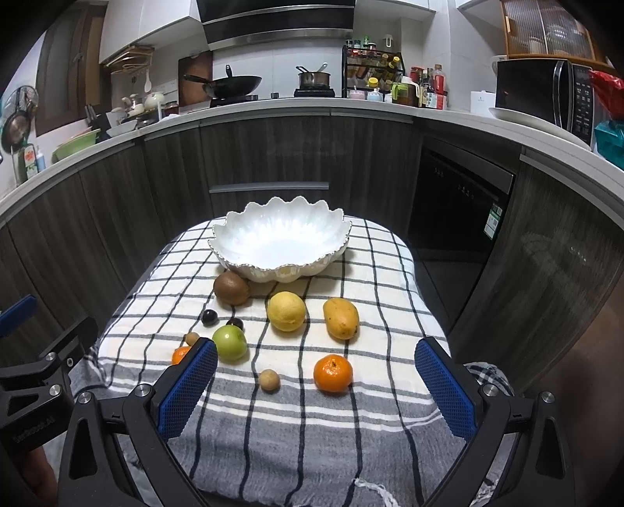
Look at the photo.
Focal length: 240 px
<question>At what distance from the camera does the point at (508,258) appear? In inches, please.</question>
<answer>I'd say 16.2 inches.</answer>
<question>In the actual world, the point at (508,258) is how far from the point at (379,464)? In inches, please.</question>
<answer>Around 19.2 inches, point to point.</answer>
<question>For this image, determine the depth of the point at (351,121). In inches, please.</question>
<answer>The point at (351,121) sits about 33.8 inches away.</answer>
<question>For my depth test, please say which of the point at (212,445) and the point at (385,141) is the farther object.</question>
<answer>The point at (385,141) is deeper.</answer>
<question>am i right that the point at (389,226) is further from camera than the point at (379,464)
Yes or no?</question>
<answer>Yes</answer>
